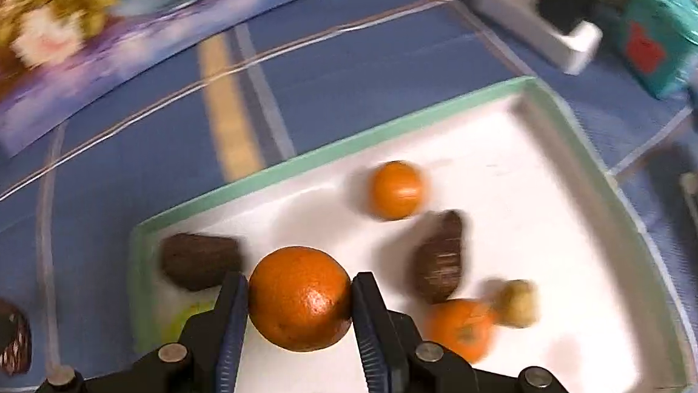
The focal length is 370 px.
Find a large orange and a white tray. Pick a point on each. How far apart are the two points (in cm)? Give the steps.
Large orange: at (298, 286), depth ≈ 11.4 cm
White tray: at (504, 155), depth ≈ 21.8 cm
Offset across the image ≈ 14.6 cm
Depth offset = 21.8 - 11.4 = 10.4 cm
Straight-line distance = √(offset across the image² + depth offset²) = √(14.6² + 10.4²) = 17.9 cm
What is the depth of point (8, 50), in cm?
29.4
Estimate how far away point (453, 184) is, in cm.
21.9
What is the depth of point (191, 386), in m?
0.071
